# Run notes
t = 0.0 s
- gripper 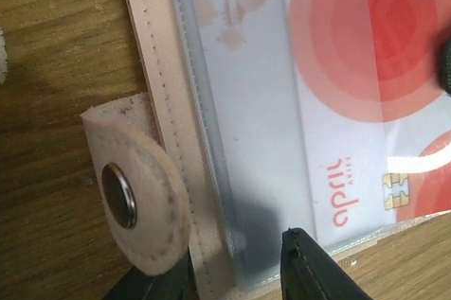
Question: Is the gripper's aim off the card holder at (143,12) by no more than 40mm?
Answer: no

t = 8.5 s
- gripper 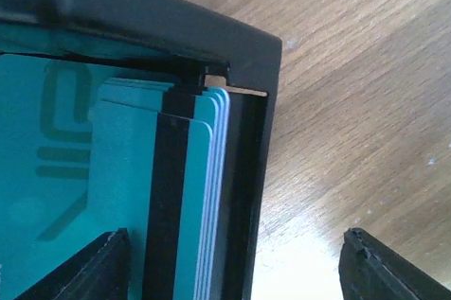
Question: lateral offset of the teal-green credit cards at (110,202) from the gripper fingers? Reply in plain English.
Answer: Estimate: 34mm to the left.

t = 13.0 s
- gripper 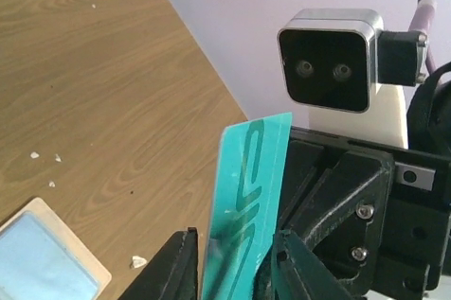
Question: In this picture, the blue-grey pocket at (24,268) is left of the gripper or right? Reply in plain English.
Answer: Left, no doubt.

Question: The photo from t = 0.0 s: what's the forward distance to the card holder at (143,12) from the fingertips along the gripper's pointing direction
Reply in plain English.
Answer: 18mm along the approach axis.

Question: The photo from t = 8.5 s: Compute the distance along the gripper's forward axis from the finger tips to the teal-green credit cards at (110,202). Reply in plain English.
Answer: 10mm along the approach axis.

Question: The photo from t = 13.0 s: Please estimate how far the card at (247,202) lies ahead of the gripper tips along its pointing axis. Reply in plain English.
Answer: 14mm forward.

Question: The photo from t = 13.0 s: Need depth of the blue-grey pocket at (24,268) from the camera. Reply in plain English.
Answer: 298mm or so.

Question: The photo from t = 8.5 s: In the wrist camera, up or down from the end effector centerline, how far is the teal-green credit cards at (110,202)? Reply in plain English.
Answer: 9mm up relative to the gripper axis.

